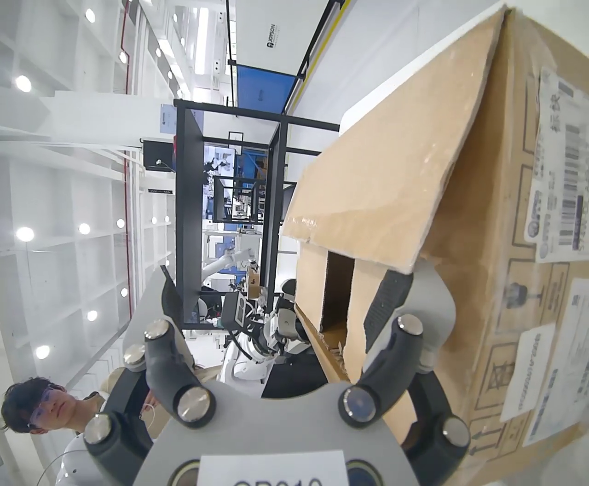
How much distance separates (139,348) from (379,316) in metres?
0.089

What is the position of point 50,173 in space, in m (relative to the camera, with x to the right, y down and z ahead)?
(-3.509, -0.942, 2.987)

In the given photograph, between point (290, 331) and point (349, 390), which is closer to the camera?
point (349, 390)

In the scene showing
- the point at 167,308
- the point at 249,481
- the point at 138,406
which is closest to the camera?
the point at 249,481

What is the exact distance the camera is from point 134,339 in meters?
0.079

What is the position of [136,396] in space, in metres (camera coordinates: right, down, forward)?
(-0.052, 0.053, 0.071)

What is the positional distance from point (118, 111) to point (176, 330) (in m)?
3.699

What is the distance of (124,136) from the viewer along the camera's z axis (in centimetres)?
274.2

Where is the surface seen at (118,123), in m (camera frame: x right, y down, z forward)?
(-2.193, -1.441, 2.678)

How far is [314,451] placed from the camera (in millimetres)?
49

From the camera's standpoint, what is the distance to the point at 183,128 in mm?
677

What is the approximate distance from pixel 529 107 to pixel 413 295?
0.094 m

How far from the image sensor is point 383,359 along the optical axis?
67mm

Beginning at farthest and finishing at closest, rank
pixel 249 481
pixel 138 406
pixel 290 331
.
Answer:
pixel 290 331 > pixel 138 406 > pixel 249 481

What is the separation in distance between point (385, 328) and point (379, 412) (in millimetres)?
27

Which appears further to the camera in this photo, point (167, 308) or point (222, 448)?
point (167, 308)

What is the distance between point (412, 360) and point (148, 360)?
8.2cm

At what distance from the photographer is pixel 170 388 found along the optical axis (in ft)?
0.200

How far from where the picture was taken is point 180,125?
2.196 feet

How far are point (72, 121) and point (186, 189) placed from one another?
326.5cm

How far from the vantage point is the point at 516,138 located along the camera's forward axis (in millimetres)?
85

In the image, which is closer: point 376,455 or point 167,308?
point 376,455

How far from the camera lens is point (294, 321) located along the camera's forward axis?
0.392 metres
